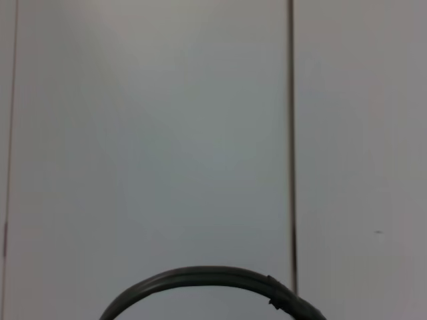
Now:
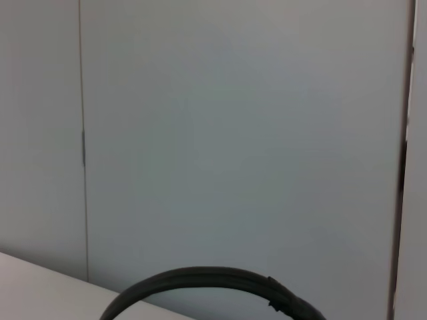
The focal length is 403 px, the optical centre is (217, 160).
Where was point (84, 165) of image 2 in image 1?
[3, 256]
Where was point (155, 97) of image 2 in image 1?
[82, 188]
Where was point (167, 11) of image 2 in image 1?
[97, 114]
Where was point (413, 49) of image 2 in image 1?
[295, 154]
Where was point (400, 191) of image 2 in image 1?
[295, 270]
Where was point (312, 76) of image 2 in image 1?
[221, 173]
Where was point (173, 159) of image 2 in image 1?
[96, 247]
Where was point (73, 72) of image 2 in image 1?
[1, 165]
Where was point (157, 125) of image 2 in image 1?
[82, 214]
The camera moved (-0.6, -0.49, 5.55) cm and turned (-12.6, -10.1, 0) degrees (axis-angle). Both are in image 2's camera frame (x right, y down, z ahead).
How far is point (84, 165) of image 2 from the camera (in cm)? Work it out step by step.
Same point in image 1: (3, 256)
Lens distortion: small
Without the rotation = (3, 256) rotated by (12.6, 10.1, 0) degrees = (91, 162)
Disparity in x = 91 - 84 = 7 px, too small to triangulate
Depth: about 53.7 cm
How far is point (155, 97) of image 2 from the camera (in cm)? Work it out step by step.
Same point in image 1: (82, 188)
Lens distortion: small
Without the rotation = (82, 188) rotated by (12.6, 10.1, 0) degrees = (157, 99)
Disparity in x = 157 - 155 = 2 px, too small to triangulate
Depth: about 46.0 cm
